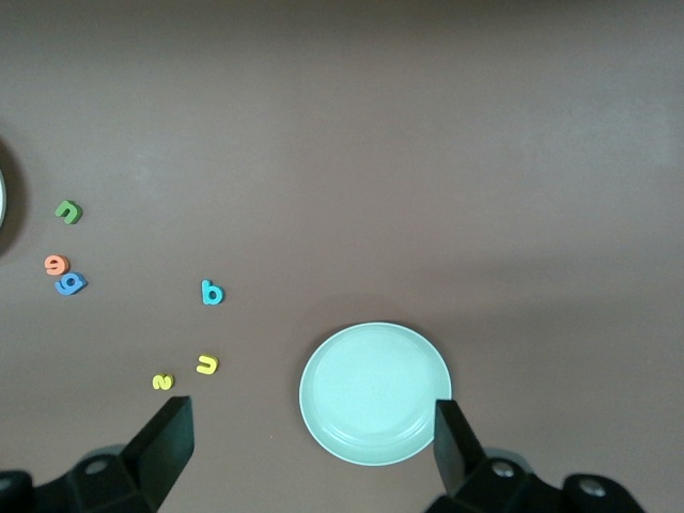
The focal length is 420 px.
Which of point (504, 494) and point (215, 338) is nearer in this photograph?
point (504, 494)

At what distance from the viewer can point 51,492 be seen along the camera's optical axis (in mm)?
104

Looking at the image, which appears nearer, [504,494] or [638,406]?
[504,494]

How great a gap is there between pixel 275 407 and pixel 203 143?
1.185 feet

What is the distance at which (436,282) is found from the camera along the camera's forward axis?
544 millimetres

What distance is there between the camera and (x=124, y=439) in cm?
56.8

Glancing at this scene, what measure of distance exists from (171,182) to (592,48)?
55.1 cm

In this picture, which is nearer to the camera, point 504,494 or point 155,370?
point 504,494

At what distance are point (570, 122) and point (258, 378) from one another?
526 mm

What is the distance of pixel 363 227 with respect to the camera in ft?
1.747

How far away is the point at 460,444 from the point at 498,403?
1.671 feet

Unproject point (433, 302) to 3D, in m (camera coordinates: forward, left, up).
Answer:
(0.548, -0.118, -0.059)

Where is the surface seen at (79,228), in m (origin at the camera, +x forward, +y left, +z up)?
(0.526, 0.340, 0.039)

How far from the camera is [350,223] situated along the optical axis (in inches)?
20.94

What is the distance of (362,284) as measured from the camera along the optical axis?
0.543 m

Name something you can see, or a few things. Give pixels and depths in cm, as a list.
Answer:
- green plate [376,392]: 56.0 cm

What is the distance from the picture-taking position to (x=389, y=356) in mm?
554

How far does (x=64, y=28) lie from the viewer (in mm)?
494
